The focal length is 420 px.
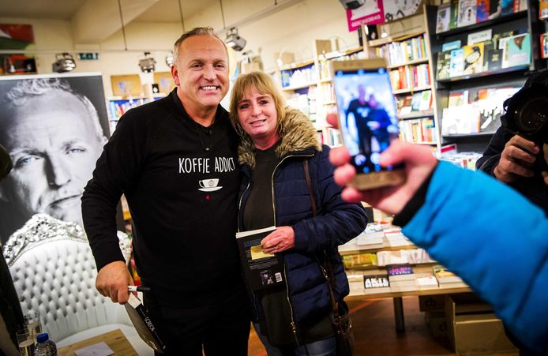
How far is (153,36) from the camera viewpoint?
10.1 meters

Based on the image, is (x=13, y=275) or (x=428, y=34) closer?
(x=13, y=275)

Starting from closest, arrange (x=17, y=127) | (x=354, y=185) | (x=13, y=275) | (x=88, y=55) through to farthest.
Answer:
(x=354, y=185), (x=13, y=275), (x=17, y=127), (x=88, y=55)

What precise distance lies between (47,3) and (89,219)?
808cm

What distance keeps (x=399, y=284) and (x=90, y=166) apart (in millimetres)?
2635

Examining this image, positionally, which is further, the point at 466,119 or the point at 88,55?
the point at 88,55

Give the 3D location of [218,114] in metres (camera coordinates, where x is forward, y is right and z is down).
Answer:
(1.88, -0.25, -0.28)

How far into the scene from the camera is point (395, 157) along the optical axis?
1.93 feet

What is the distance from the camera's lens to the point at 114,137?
5.50 feet

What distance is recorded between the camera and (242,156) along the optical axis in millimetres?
1752

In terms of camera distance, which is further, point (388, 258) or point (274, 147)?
point (388, 258)

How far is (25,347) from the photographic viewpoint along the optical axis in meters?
1.70

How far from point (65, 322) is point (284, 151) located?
7.19 ft

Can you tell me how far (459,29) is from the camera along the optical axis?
14.8ft

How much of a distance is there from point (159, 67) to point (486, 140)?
7966mm

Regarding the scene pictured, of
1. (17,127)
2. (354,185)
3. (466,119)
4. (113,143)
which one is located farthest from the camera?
(466,119)

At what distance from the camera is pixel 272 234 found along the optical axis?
1546mm

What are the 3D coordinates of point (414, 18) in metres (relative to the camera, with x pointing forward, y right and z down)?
(5.45, 1.81, -2.06)

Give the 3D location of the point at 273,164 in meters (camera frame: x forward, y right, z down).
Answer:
(1.68, 0.00, -0.05)

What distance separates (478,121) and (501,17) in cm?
102

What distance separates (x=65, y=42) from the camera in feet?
30.5

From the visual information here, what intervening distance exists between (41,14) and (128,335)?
841 centimetres

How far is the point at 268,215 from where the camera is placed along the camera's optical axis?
1626 mm
